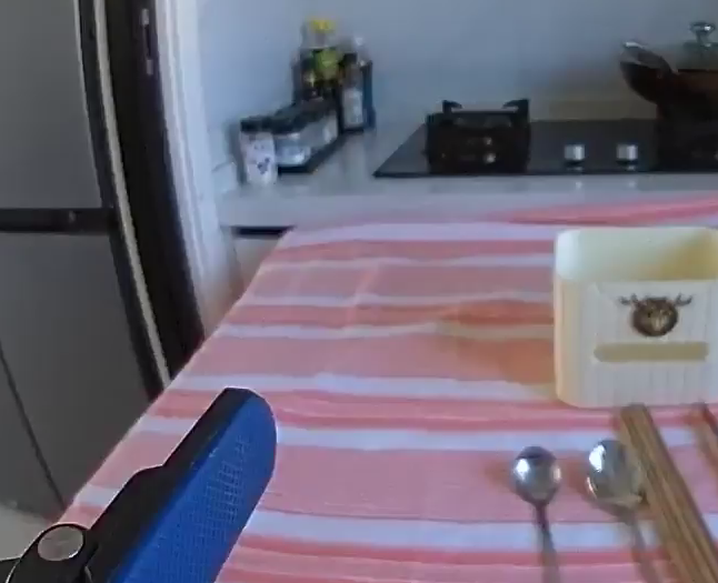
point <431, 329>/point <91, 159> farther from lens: Point <91, 159>.
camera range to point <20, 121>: 1.10 meters.
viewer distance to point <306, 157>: 1.20 meters.
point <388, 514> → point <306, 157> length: 0.83 meters.
